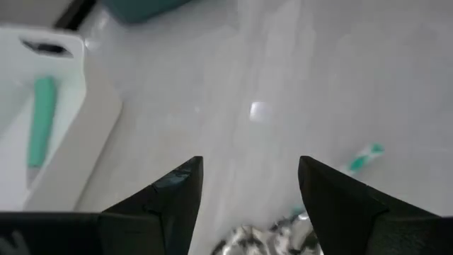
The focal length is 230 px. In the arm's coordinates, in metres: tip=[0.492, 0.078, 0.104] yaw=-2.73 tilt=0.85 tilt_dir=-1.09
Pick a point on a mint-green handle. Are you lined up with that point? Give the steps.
Mint-green handle: pixel (44, 83)
Spot straight below the gripper: (250, 207)
Gap right in the image ≈ -0.224 m
Gap up in the image ≈ 0.133 m
Image right, in the arm's axes = (cos(yaw), sin(yaw)) = (cos(-2.73), sin(-2.73)) = (-0.916, -0.400)
Image up, in the arm's axes = (-sin(yaw), cos(yaw)) = (0.400, -0.916)
Move = gap right × image right + gap up × image up = -0.224 × (-0.916, -0.400) + 0.133 × (0.400, -0.916) = (0.258, -0.032) m
New position = tip + move = (0.492, 0.078) + (0.258, -0.032) = (0.750, 0.046) m
Distance to move = √(0.258² + (-0.032)²) = 0.260 m
Lined up (within 0.02 m)? 0.260 ≥ 0.02, so no
